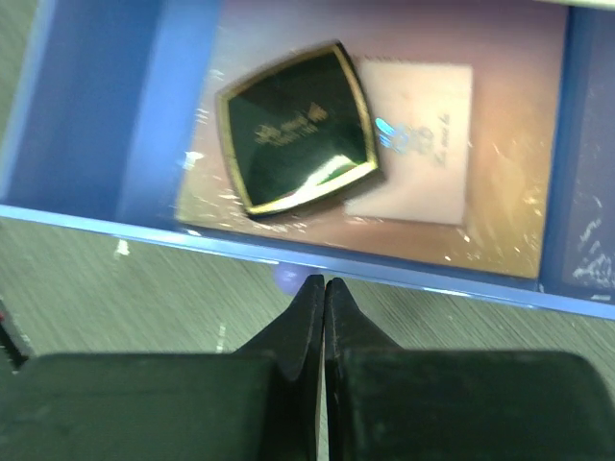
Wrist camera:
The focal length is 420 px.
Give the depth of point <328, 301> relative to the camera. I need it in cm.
about 11.8 cm

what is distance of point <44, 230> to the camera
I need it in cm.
about 32.9 cm

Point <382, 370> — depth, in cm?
about 3.3 cm

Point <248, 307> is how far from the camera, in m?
about 0.294 m

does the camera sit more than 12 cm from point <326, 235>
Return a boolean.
true

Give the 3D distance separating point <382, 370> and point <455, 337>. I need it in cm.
about 25.9 cm

